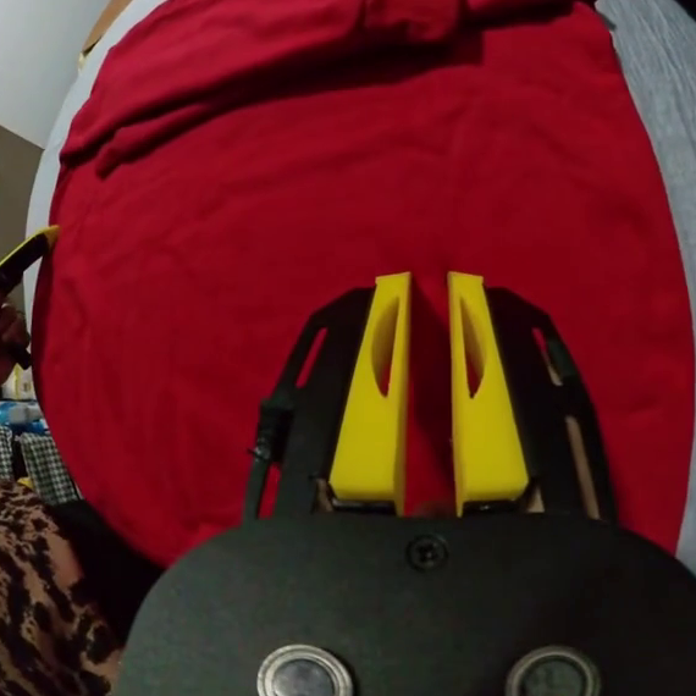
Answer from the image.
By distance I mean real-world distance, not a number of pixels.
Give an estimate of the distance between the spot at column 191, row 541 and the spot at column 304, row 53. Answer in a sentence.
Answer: The Euclidean distance from the spot at column 191, row 541 to the spot at column 304, row 53 measures 31.8cm.
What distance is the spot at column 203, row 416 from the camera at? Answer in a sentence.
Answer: The camera sees the spot at column 203, row 416 at a depth of 20.2cm.
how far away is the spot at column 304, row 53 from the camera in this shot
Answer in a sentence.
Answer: The estimated depth of the spot at column 304, row 53 from the camera is 16.0cm.
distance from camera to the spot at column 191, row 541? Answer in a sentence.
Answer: Looking through the camera, the spot at column 191, row 541 is about 20.6cm away.
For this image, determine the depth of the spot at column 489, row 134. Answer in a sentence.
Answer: From the lens, the spot at column 489, row 134 is about 13.8cm away.
